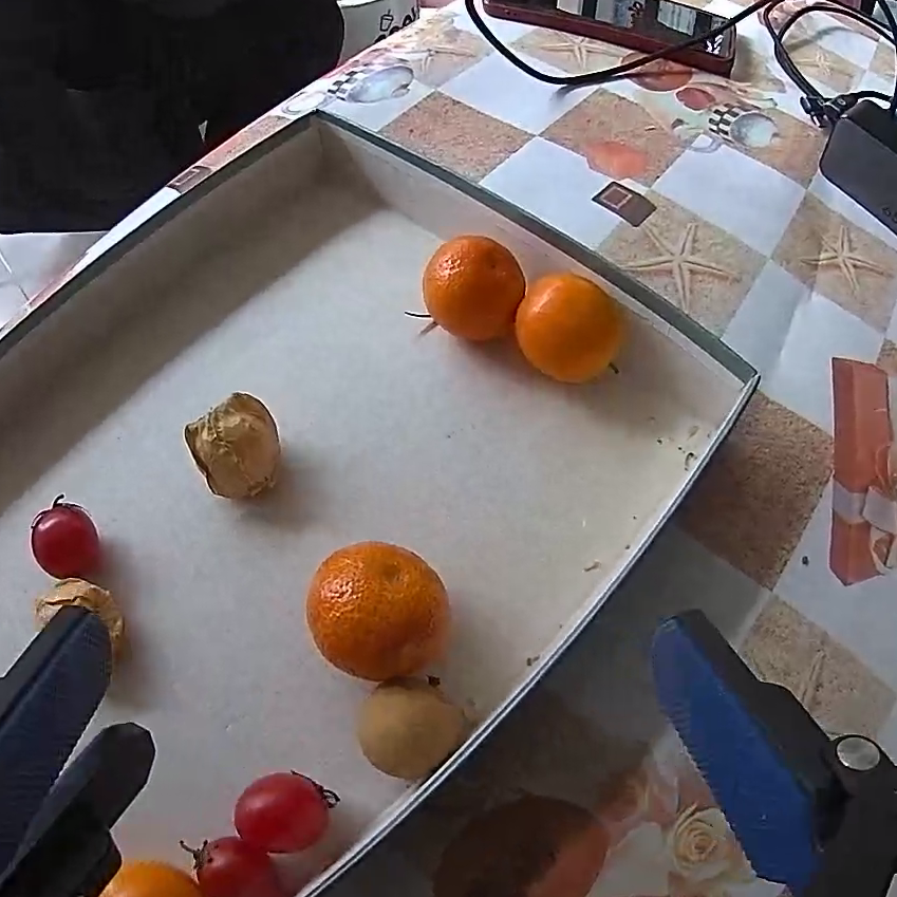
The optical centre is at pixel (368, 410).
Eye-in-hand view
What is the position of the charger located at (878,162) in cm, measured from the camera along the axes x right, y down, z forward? (23.7, -12.4, 22.2)
